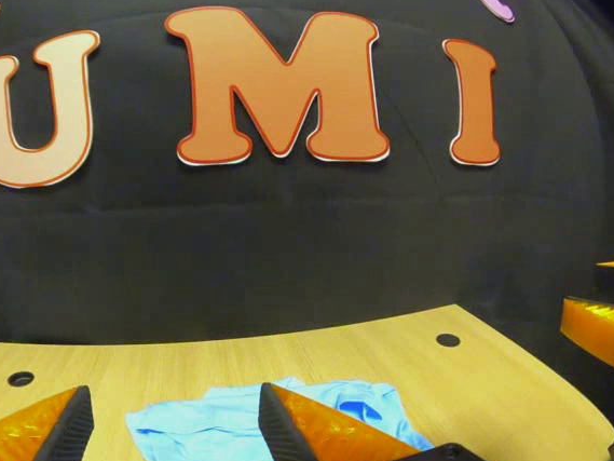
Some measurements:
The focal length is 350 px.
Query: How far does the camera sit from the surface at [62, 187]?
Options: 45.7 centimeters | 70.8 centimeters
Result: 45.7 centimeters
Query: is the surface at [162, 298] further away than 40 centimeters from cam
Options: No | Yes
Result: Yes
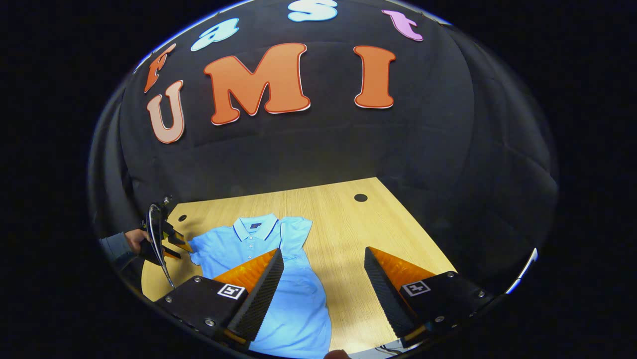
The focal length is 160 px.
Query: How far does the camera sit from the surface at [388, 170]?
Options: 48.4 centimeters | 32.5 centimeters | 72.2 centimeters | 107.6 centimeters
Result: 72.2 centimeters
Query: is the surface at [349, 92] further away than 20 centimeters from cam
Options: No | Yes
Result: Yes
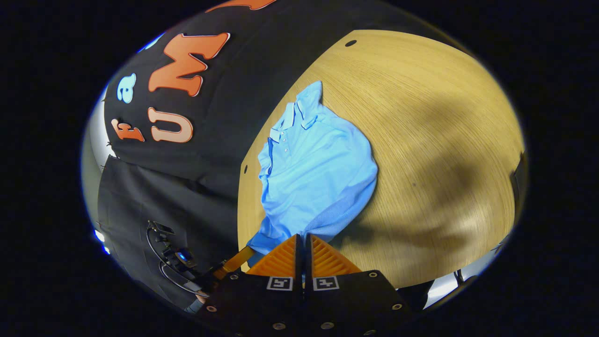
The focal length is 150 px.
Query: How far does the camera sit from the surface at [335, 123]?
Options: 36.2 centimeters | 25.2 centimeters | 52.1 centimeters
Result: 25.2 centimeters
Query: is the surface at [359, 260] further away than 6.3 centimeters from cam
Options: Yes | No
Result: Yes
